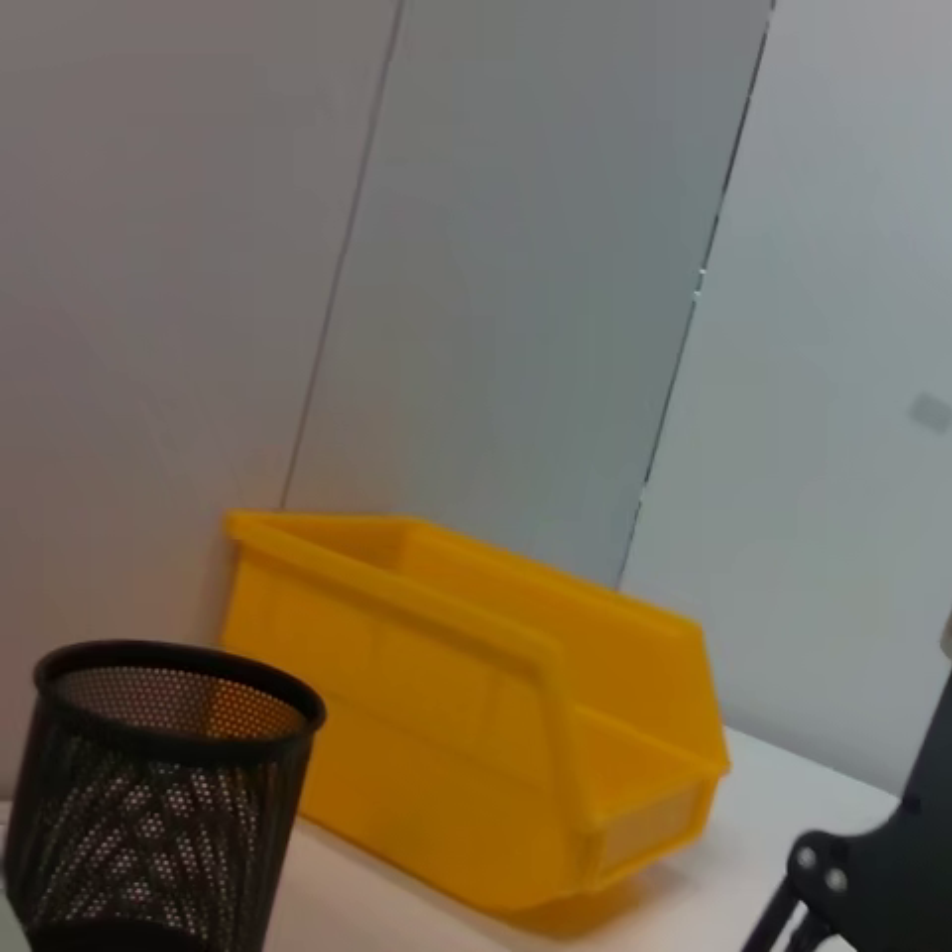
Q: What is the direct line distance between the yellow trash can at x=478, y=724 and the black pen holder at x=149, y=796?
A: about 0.177 metres
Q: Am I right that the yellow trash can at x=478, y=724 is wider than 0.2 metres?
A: yes
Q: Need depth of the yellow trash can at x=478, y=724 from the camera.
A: about 0.488 metres
